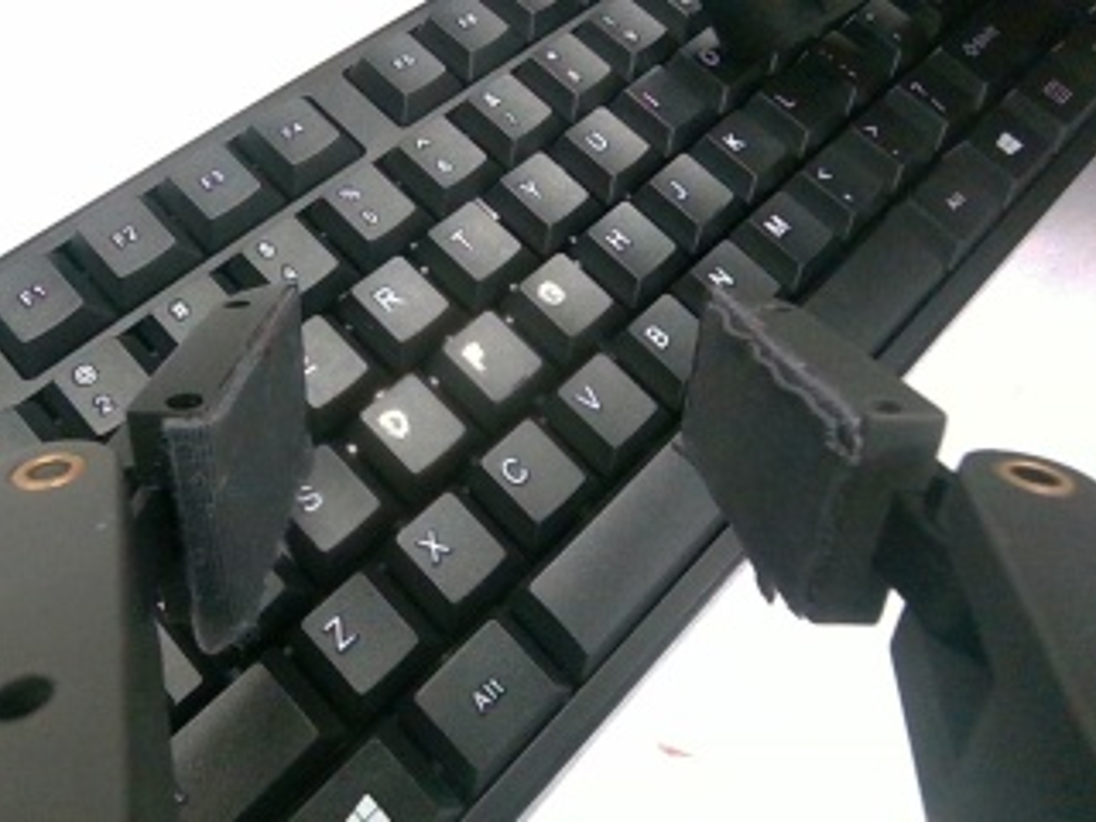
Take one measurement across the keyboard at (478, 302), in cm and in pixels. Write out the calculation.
True size ≈ 12.8 cm
Endpoints: (333, 61), (674, 627)
Size in pixels = √((674 - 333)² + (627 - 61)²) = 661 px
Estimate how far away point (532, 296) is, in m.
0.135
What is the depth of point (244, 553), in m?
0.081
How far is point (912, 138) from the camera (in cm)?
16.0
